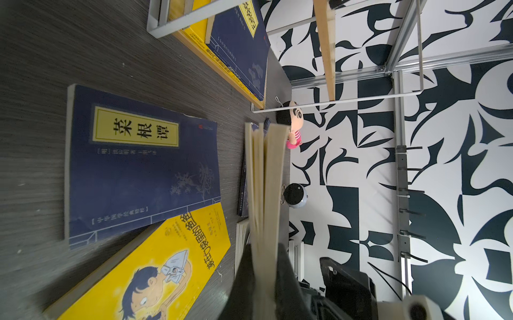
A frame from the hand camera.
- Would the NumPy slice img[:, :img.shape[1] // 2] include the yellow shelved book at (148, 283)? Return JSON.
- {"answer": "yes"}
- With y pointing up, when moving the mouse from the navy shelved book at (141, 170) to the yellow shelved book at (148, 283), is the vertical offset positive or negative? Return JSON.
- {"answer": "negative"}
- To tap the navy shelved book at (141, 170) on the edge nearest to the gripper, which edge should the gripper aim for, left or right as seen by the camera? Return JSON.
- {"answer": "right"}
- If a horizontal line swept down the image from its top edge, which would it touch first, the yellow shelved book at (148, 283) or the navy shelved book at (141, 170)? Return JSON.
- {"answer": "the navy shelved book"}
